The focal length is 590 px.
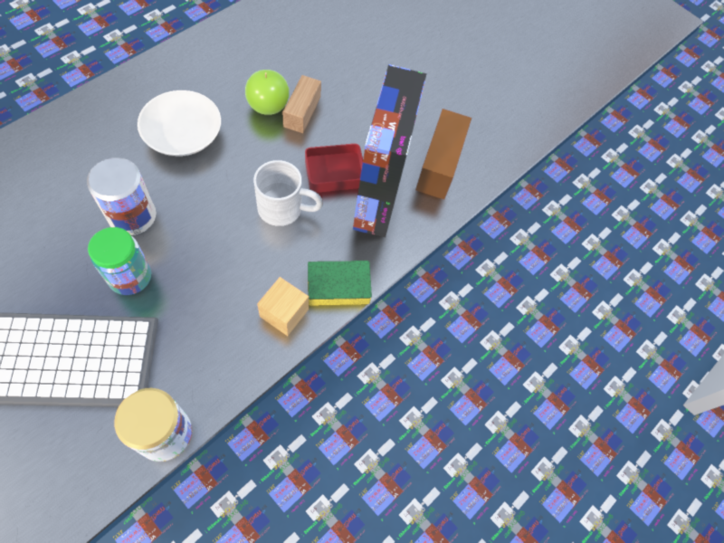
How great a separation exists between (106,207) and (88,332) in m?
0.182

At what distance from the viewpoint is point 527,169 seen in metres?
1.057

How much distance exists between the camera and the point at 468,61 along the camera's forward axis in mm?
1158

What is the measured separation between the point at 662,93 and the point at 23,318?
2.289 m

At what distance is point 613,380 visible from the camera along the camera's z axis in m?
1.735

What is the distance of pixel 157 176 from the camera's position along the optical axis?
0.982 metres

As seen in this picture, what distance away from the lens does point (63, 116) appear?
3.338ft

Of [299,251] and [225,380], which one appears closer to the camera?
[225,380]

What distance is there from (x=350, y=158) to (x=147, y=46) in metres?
1.472

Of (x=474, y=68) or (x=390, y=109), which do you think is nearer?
(x=390, y=109)

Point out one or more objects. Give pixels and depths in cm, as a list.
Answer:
- tray [333,167]: 101.7 cm
- mug [281,185]: 98.1 cm
- can [153,424]: 70.5 cm
- block [301,104]: 102.1 cm

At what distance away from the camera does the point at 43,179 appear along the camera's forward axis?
960 mm

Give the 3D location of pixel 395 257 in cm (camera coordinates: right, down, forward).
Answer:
(5.5, -2.3, 95.6)

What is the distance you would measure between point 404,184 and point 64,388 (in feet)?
2.009

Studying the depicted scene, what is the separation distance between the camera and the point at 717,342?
1819mm

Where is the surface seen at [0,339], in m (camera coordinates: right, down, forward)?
(-0.507, 0.096, 0.825)

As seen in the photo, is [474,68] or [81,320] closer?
[81,320]

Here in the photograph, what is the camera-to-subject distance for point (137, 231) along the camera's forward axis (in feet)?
3.023
